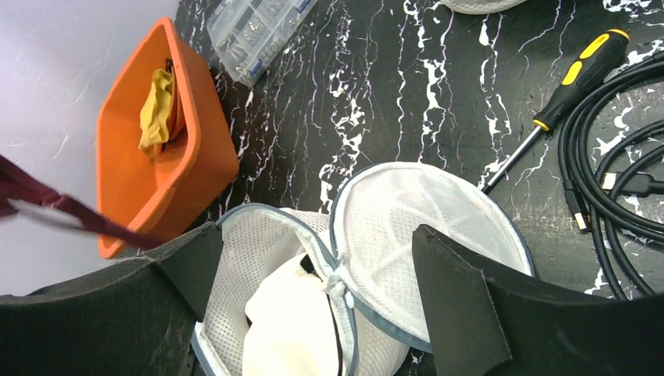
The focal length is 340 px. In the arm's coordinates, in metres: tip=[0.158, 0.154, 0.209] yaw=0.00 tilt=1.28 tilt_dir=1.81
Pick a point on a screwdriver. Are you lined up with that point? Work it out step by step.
Screwdriver: at (600, 58)
Spot straight below the gripper: (462, 266)
Gap right in the picture: about 0.130 m
Gap up in the picture: about 0.144 m
Picture right, in the arm's axes = (cos(yaw), sin(yaw)) = (cos(0.00), sin(0.00)) = (1.000, 0.000)
Picture up, in the arm's axes = (-sin(yaw), cos(yaw)) = (0.000, 1.000)
Move = gap right * picture right + gap up * picture up = 0.130 * (1.000, 0.000) + 0.144 * (0.000, 1.000) = (0.130, 0.144) m
Goal = tip + move = (0.158, 0.154) + (0.130, 0.144) = (0.288, 0.298) m
Distance to move = sqrt(0.130^2 + 0.144^2) = 0.194 m
Lined up (within 0.02 m)? 0.194 >= 0.02, so no
